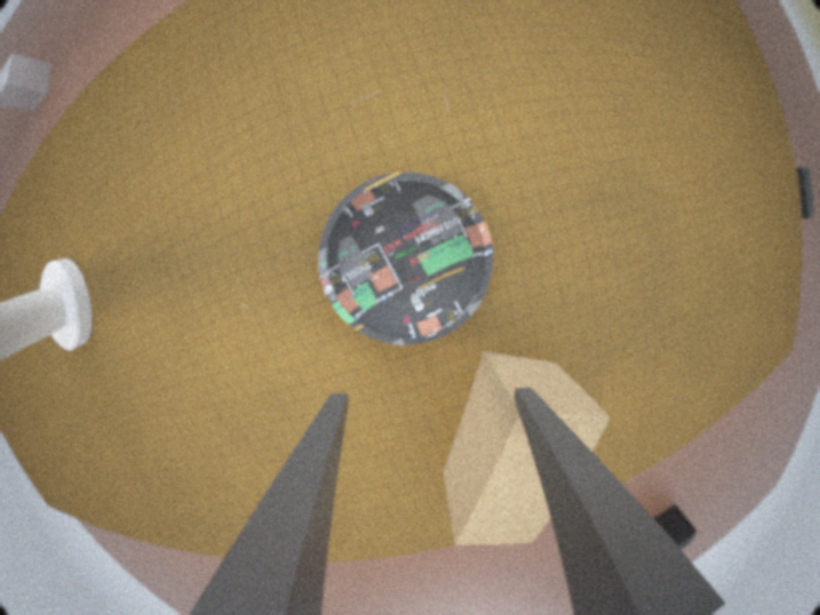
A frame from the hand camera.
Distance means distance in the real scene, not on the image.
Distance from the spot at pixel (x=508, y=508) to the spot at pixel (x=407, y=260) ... 16 centimeters
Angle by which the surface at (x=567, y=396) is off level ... 90 deg
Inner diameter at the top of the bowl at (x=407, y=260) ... 8 centimeters
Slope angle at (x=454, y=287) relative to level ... 39 deg
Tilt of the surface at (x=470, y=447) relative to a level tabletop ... 90 deg
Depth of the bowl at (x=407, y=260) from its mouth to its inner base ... 2 centimeters
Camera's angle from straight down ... 15 deg
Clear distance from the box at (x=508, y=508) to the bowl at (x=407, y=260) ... 3 centimeters
